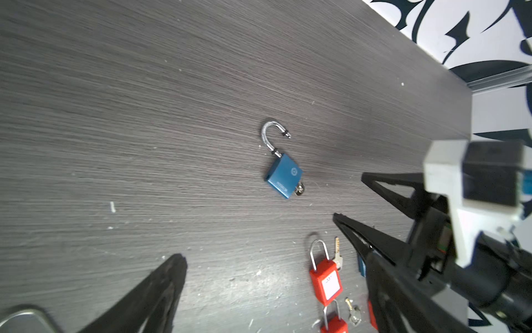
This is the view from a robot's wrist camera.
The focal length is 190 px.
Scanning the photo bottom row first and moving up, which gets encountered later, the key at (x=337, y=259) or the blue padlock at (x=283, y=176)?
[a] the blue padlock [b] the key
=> [a]
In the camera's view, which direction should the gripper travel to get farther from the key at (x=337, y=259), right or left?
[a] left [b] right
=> [a]
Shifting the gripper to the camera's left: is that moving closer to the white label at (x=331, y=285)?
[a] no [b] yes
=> [a]
